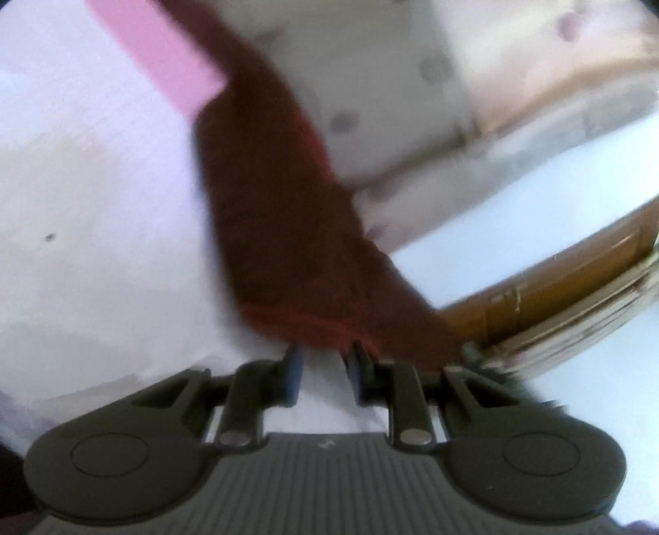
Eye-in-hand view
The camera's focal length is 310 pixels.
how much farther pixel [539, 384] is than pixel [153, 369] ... 119.2 centimeters
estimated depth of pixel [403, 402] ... 7.4 centimeters
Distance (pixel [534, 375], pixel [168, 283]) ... 170.3 centimeters
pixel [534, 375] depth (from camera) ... 128.5 centimeters
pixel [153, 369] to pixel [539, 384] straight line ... 180.1 centimeters
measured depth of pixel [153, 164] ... 17.4 centimeters
